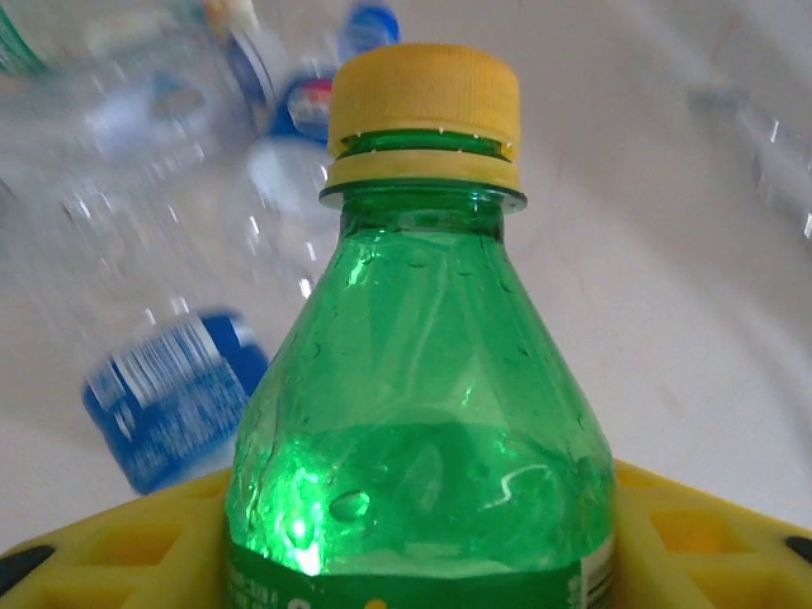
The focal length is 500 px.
The horizontal direction the barcode label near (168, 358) must move in the image to reach the green bottle is right.
Pushing the green bottle to the barcode label moves it, in depth from the camera, farther
